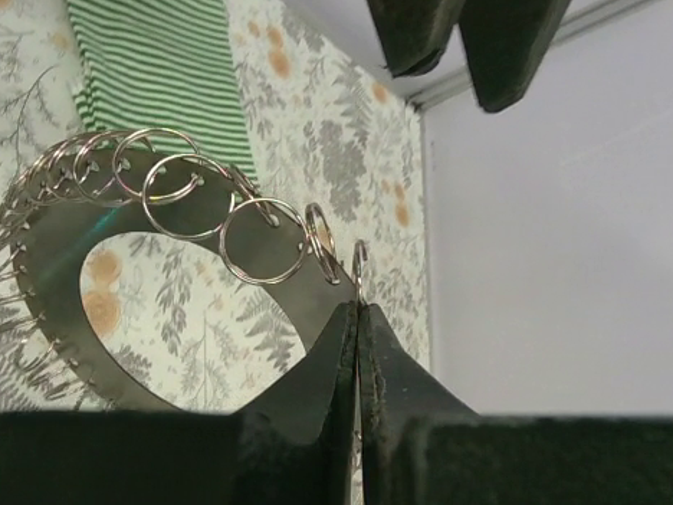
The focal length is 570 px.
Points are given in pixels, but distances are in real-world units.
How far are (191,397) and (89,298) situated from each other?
0.431ft

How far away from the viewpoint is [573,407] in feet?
2.39

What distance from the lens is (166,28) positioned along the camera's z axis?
1.976 feet

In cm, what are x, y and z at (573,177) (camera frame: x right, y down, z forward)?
(35.6, -11.2, 82.8)

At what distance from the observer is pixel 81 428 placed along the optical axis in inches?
1.38

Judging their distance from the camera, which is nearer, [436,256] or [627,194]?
[627,194]

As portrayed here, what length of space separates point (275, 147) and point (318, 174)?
0.08 metres

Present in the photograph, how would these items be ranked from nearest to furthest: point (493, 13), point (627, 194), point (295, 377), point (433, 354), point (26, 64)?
point (295, 377), point (493, 13), point (26, 64), point (627, 194), point (433, 354)

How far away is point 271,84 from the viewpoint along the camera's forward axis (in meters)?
0.73

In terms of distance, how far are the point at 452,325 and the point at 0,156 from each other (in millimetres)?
659

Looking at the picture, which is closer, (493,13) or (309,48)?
(493,13)

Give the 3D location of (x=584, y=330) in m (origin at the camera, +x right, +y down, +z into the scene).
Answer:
(0.337, 0.106, 0.750)

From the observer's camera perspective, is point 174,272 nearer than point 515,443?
No

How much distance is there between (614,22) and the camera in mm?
856

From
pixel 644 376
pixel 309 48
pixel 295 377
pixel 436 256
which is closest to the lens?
pixel 295 377

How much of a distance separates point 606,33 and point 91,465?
39.57 inches

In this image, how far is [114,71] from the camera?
0.54m

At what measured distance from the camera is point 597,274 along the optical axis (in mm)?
762

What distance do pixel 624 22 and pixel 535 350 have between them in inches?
20.76

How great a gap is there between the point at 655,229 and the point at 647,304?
0.336 feet

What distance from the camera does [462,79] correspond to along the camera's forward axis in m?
1.02

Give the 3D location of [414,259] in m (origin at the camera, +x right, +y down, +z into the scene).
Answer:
(0.126, 0.011, 0.899)

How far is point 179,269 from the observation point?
0.56m
